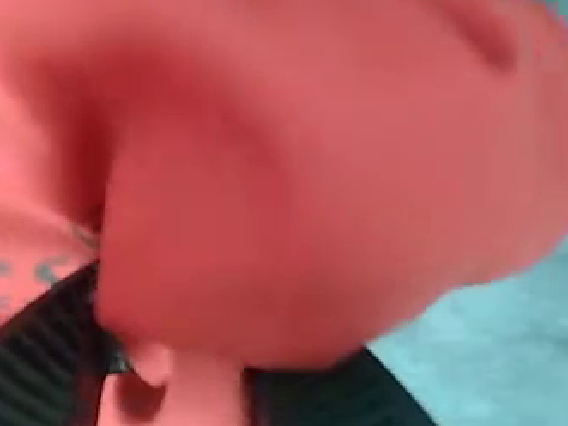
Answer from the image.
(1) Which of these two is further from the camera: point x=546, y=373, point x=95, y=361?
Solution: Point x=546, y=373
(2) Estimate the camera's range to point x=107, y=328.
Solution: 11.8 cm
(3) what depth is point x=4, y=299 at
Solution: 12.9 cm
(4) Please tell me the depth of point x=115, y=275 as seen from the camera.
Solution: 11.8 cm
(5) If I'm looking through this camera, how far away is point x=55, y=352?
Solution: 10.4 cm
(6) Measure how far point x=546, y=373 and point x=107, y=328 are from each other.
Solution: 8.4 cm
(7) does point x=412, y=389 exceed 8 cm in distance from the camera
Solution: Yes
(8) Point x=55, y=352 and point x=95, y=361: distance?
Solution: 0.6 cm
